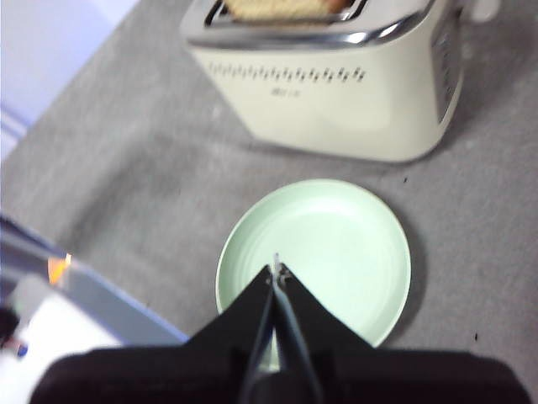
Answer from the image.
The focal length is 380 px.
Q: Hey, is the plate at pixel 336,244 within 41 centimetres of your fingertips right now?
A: Yes
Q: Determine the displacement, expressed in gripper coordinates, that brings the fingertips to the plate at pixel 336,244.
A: Right: 6.5 centimetres / down: 11.5 centimetres / forward: 24.0 centimetres
